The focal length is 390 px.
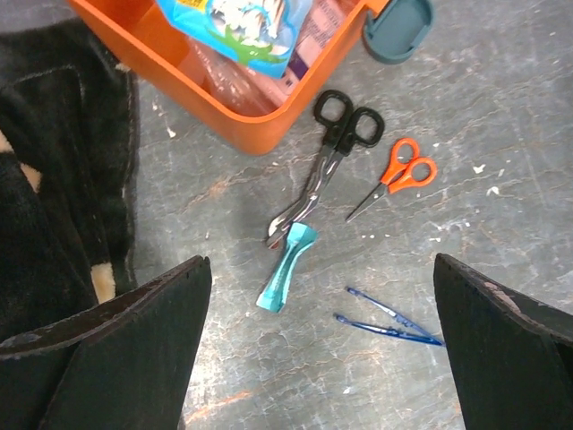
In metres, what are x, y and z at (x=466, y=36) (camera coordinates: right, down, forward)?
(0.165, -0.164, 0.339)

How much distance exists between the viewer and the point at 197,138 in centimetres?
32.1

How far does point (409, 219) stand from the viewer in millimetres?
330

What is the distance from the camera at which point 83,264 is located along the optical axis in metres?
0.264

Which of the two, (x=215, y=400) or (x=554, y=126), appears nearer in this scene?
(x=215, y=400)

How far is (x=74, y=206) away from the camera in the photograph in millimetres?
294

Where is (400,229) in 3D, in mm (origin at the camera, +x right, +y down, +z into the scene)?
(100, 13, 329)

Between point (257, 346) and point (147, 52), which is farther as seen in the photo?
point (257, 346)

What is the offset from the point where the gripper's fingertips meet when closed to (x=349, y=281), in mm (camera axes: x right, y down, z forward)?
(41, 38, 177)

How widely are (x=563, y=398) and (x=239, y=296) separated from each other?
0.272 metres

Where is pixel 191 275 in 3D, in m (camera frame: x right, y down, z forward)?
(-0.031, 0.020, 0.129)

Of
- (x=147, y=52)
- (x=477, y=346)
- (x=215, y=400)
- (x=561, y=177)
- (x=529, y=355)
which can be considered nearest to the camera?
(x=529, y=355)

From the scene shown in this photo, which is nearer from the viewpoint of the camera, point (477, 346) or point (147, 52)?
point (477, 346)

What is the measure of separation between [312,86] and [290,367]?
22.1 cm

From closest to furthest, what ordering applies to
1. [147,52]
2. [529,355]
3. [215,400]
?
[529,355]
[147,52]
[215,400]

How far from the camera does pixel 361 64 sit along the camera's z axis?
331 millimetres

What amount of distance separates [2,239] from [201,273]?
0.393ft

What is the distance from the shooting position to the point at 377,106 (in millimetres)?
332

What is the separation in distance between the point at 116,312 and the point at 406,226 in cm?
27.6

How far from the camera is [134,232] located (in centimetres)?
31.5

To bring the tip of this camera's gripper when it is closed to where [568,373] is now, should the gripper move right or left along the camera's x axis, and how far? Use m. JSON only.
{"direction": "right", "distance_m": 0.035}

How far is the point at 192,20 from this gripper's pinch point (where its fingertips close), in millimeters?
177

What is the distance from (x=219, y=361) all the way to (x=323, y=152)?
0.189m

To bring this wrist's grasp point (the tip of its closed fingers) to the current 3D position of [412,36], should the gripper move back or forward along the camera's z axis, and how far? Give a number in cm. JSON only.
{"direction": "forward", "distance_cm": 7.4}

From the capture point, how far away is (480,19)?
34.1cm

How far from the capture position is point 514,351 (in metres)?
0.080

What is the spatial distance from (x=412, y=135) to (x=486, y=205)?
0.308 ft
